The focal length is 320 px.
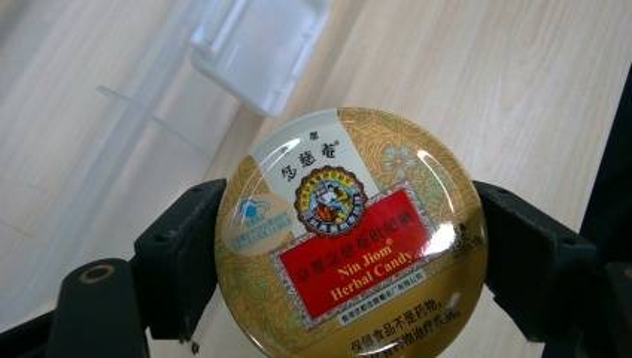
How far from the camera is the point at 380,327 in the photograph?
0.245 feet

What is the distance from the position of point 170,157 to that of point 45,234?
0.092m

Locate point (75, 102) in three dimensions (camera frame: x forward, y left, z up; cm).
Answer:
(21.7, 16.3, 5.2)

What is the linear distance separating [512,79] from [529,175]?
66mm

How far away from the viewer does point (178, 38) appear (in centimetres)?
22.5

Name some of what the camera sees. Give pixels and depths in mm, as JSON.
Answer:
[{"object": "round gold candy tin", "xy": [349, 234], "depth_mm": 76}]

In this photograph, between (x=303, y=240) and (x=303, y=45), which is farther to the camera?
(x=303, y=45)

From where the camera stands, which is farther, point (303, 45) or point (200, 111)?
point (200, 111)

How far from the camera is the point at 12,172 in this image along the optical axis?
8.28 inches

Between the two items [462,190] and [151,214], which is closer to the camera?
[462,190]

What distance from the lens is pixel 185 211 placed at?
0.077 metres

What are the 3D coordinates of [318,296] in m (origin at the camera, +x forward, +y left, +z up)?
(0.075, 0.000, -0.027)

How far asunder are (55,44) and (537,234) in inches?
11.68

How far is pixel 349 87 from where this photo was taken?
0.718ft

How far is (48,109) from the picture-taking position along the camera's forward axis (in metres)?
0.217

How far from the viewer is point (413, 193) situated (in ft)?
0.254

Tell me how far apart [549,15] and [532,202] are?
13.4 centimetres

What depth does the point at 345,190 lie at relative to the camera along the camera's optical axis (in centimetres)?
7.7
